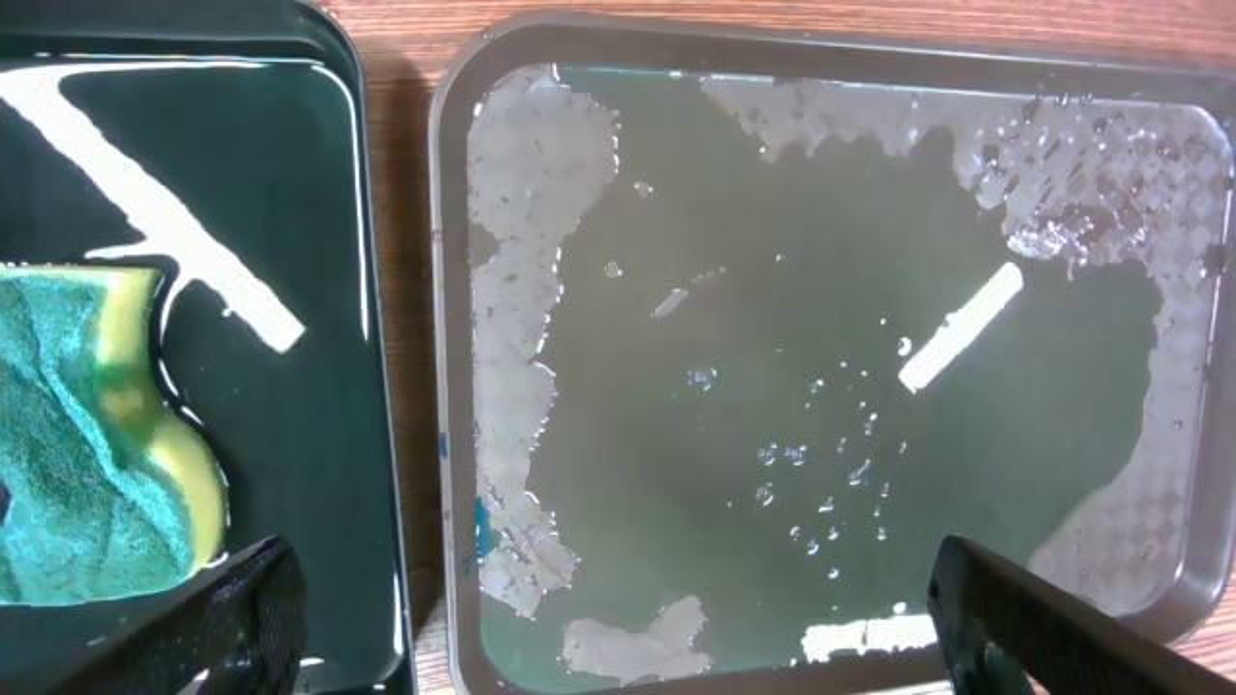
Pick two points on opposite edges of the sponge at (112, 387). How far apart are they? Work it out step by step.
Actual span ≈ 11.1 cm
Endpoints: (112, 269), (112, 597)
Span in pixels = 597 - 269 = 328 px
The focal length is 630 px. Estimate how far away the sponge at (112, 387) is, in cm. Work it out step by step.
Distance = focal length * actual span / span in pixels = 630 * 11.1 / 328 = 21.3 cm
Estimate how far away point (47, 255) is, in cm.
21.9
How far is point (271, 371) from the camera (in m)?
0.238
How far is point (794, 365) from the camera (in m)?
0.281
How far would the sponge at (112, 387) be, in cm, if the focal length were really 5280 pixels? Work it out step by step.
Distance = focal length * actual span / span in pixels = 5280 * 11.1 / 328 = 178.7 cm
